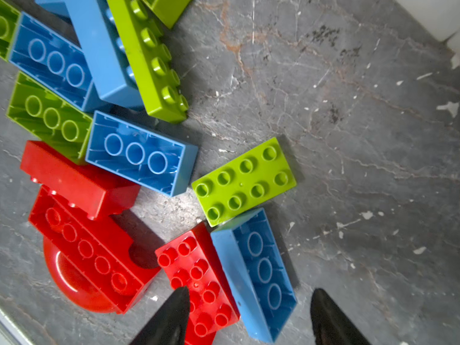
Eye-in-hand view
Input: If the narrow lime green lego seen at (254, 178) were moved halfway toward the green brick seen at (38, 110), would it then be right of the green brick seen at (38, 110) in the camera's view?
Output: yes
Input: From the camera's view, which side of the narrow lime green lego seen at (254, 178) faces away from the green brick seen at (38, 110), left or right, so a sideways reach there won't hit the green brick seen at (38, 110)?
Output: right
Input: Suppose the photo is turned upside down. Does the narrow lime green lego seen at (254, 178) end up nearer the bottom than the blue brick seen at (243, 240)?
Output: yes
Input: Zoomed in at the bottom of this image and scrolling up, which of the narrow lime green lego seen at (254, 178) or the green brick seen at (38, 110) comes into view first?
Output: the narrow lime green lego
